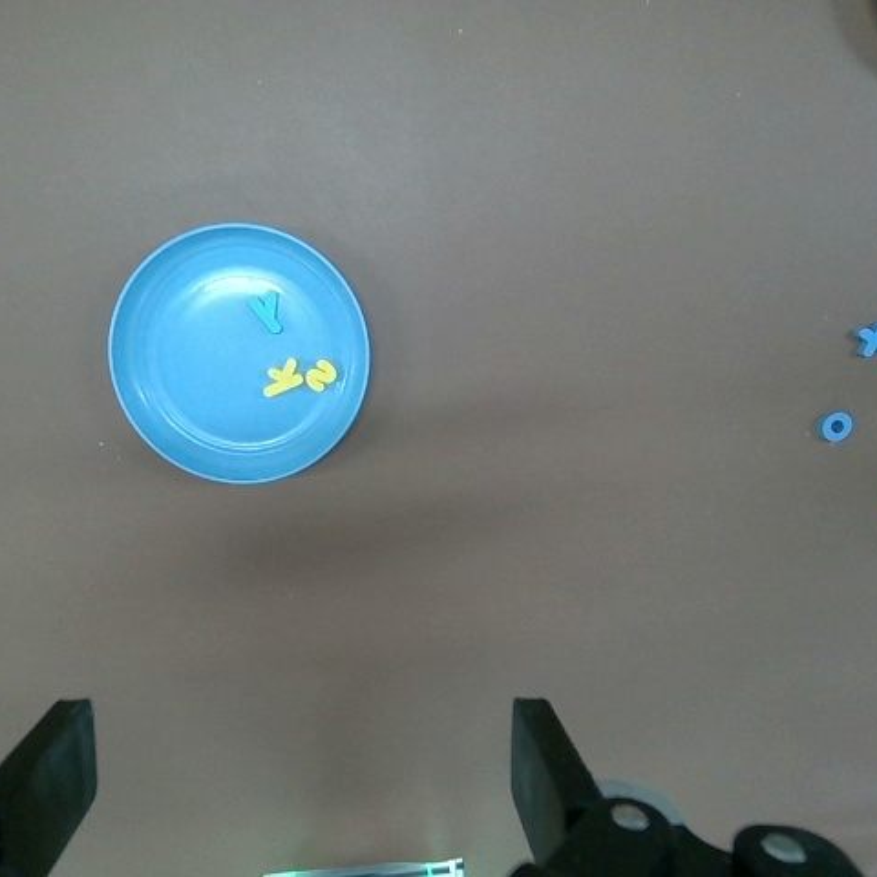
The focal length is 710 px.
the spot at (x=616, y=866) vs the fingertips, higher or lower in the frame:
Lower
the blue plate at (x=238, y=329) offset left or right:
Left: 78 mm
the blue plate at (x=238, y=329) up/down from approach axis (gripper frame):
Up: 118 mm
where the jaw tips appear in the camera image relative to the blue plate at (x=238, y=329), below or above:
Below
